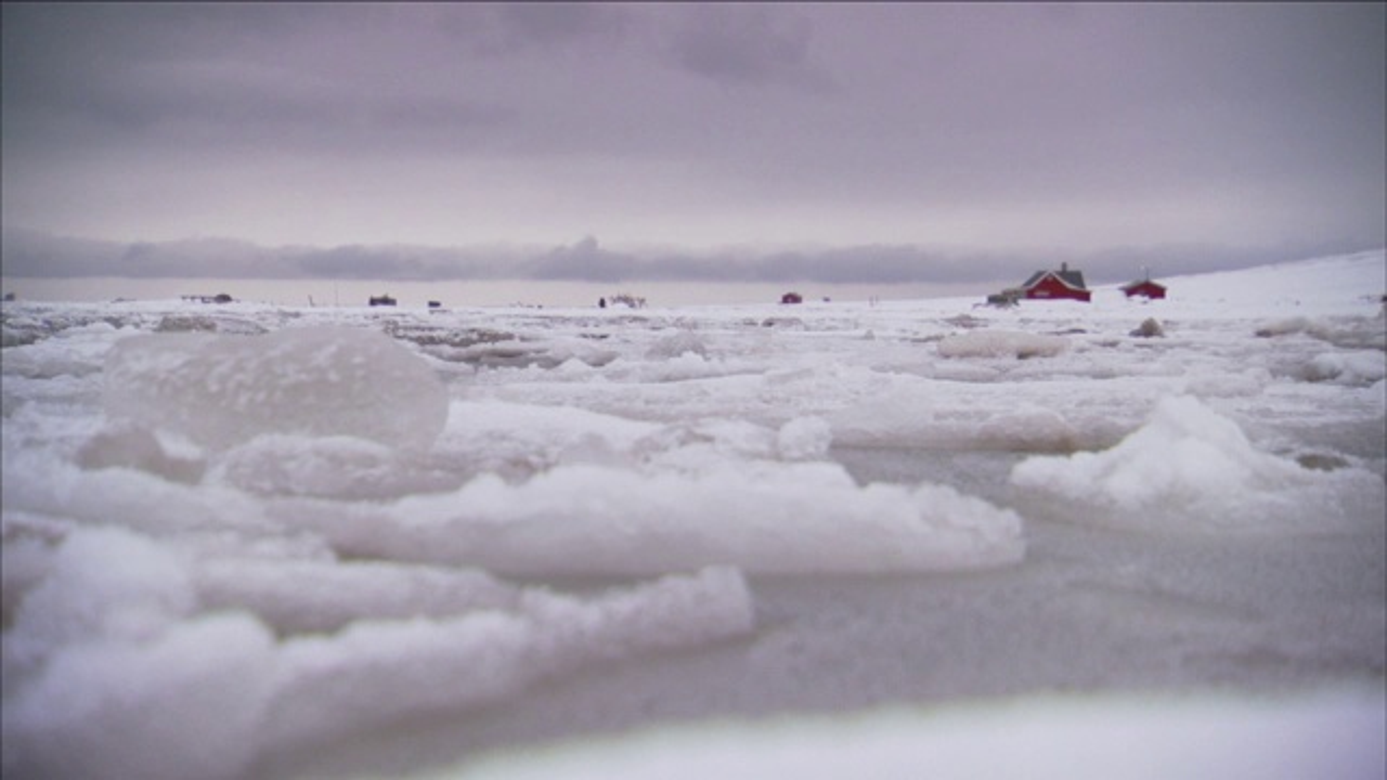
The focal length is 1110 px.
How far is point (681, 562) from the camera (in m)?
1.875
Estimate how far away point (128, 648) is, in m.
1.454
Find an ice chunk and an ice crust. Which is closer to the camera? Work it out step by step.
Ice chunk: pixel (679, 521), depth ≈ 194.5 cm
Ice crust: pixel (278, 384), depth ≈ 243.3 cm
Comparison: 194.5 < 243.3
Closer: ice chunk
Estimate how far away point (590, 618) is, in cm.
160.1
